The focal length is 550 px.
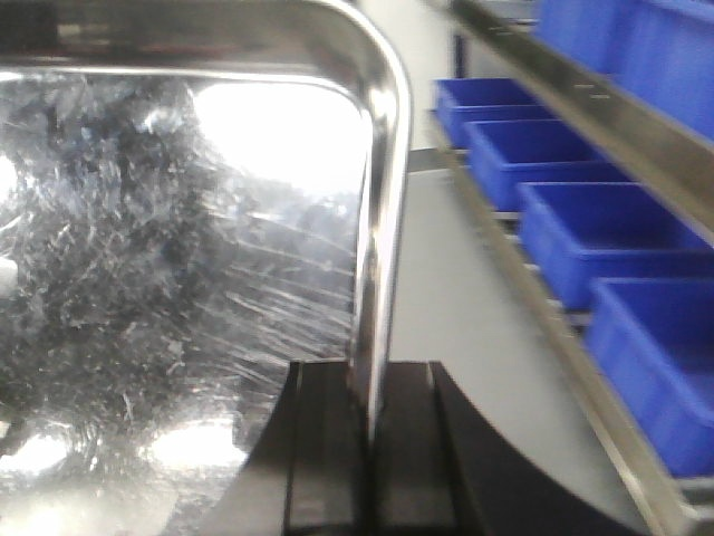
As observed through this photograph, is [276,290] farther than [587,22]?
No

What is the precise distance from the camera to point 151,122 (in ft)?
0.559

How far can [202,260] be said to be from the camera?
0.164 m

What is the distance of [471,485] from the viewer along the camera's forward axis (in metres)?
0.073

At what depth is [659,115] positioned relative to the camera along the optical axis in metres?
0.748

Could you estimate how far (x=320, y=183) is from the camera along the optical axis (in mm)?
163

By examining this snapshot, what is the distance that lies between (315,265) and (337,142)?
0.123 ft

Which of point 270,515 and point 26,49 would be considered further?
point 26,49

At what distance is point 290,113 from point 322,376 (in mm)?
90

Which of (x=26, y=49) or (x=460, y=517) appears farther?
(x=26, y=49)

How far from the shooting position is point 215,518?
0.072 m

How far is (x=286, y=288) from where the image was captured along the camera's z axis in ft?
0.540

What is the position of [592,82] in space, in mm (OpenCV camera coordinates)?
(410, -294, 964)

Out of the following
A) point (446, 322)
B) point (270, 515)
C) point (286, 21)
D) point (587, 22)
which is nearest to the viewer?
point (270, 515)

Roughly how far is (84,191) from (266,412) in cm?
8.7

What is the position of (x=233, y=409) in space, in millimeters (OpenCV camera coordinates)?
(-37, 48, 168)

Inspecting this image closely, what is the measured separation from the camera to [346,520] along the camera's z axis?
7.8cm

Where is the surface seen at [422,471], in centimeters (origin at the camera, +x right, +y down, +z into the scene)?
(1.0, 3.4, 8.6)

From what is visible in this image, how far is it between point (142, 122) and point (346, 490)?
0.439ft

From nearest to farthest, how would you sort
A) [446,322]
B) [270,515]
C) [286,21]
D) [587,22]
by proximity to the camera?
[270,515] < [286,21] < [587,22] < [446,322]

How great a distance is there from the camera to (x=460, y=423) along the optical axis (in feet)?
0.293

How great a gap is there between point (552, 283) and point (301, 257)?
0.919m
